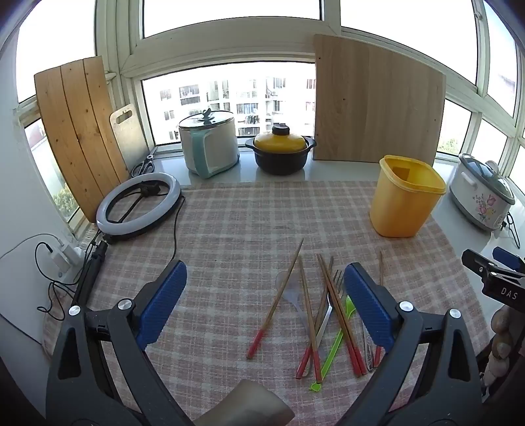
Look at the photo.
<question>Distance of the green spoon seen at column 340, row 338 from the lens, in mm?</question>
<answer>Around 229 mm</answer>
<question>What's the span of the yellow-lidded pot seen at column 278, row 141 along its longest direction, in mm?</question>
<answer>Around 138 mm</answer>
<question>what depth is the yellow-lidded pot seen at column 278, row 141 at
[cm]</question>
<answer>Around 51.5 cm</answer>
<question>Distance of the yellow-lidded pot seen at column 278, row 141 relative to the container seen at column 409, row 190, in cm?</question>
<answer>Around 34.8 cm</answer>
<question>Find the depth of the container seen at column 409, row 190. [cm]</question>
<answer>Around 27.6 cm</answer>
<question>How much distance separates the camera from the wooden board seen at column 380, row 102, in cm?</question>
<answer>Around 50.9 cm</answer>
